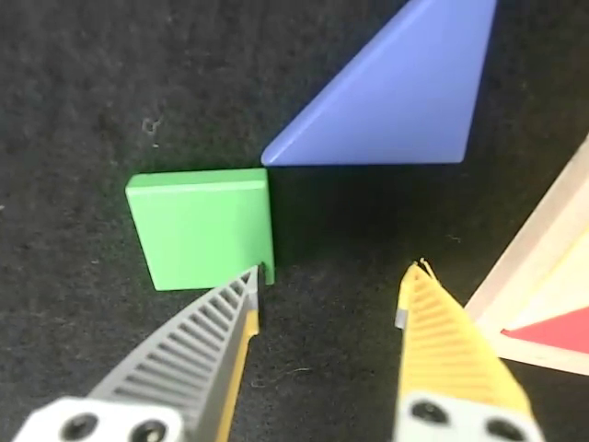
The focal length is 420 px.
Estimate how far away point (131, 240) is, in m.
0.124
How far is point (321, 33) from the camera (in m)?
0.090
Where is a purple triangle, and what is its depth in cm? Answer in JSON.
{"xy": [395, 93], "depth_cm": 9.1}
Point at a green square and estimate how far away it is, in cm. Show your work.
Location: (201, 226)
Edges: (137, 233), (271, 224)
Apparent size = √((271 − 137)² + (233 − 224)²) = 134 px
Physical size ≈ 3.6 cm
Distance from the camera = focal length × physical size / apparent size = 420 × 3.6 / 134 = 11.3 cm
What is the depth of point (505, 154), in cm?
10.5
